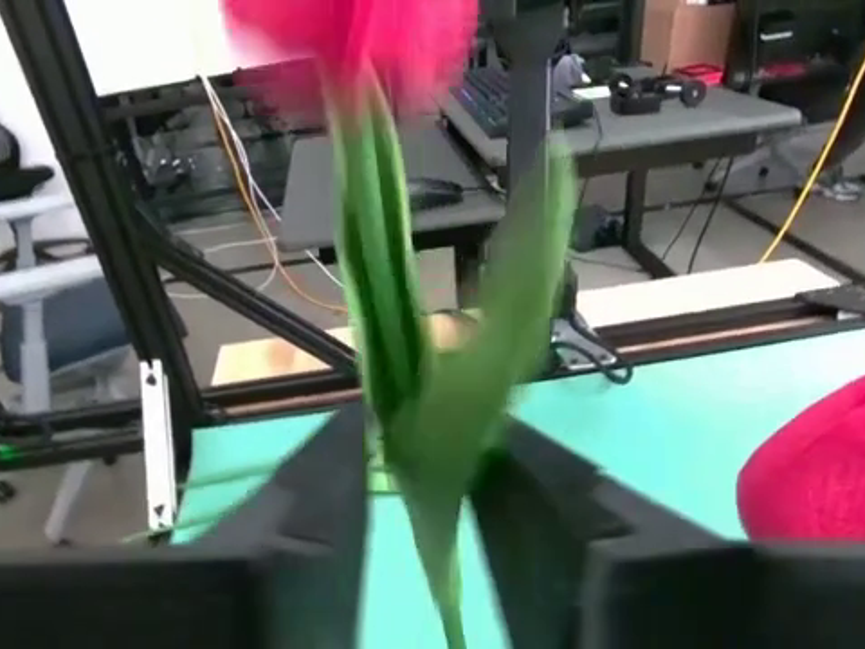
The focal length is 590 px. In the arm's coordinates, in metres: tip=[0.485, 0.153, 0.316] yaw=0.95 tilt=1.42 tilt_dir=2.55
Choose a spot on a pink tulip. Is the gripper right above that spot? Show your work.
Pink tulip: at (840, 476)
Where the gripper would land: (429, 422)
Gap right in the picture ~ 0.065 m
Gap up in the picture ~ -0.016 m
Picture right, in the arm's axes = (cos(yaw), sin(yaw)) = (cos(0.95), sin(0.95)) = (0.582, 0.813)
Picture up, in the arm's axes = (-sin(yaw), cos(yaw)) = (-0.813, 0.582)
Move = gap right * picture right + gap up * picture up = 0.065 * (0.582, 0.813) + (-0.016) * (-0.813, 0.582) = (0.051, 0.044) m
Goal = tip + move = (0.485, 0.153) + (0.051, 0.044) = (0.536, 0.197) m
Distance to move = sqrt(0.051**2 + 0.044**2) = 0.067 m
Lined up (within 0.02 m)? 0.067 >= 0.02, so no
